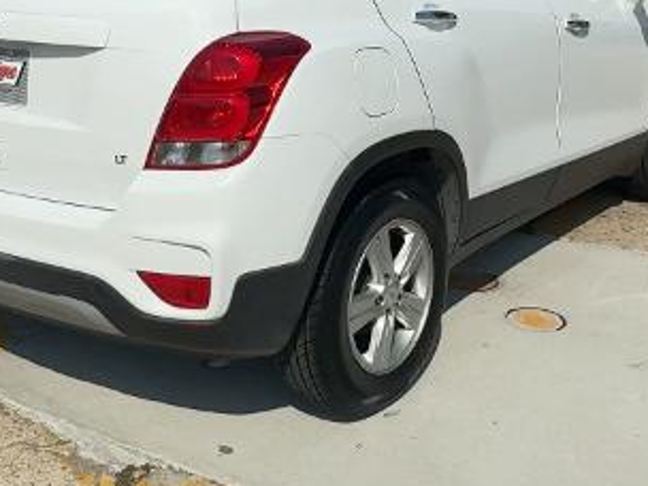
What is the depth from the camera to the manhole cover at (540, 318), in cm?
401.2
